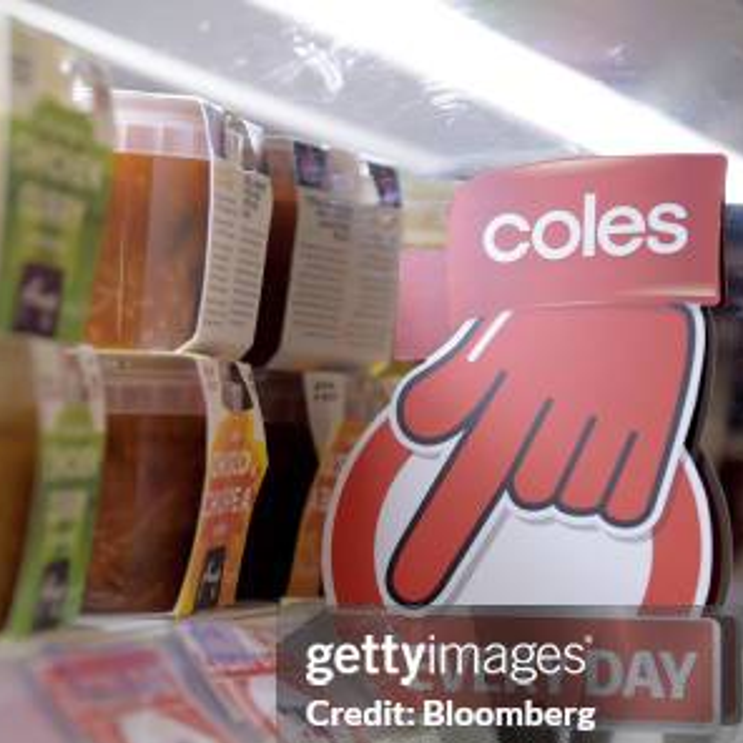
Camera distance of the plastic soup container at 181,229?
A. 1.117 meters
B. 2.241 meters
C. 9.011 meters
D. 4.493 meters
A
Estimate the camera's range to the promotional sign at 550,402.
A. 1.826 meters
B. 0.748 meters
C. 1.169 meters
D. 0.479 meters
C
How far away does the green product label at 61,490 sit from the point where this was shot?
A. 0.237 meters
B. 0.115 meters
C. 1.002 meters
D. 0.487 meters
C
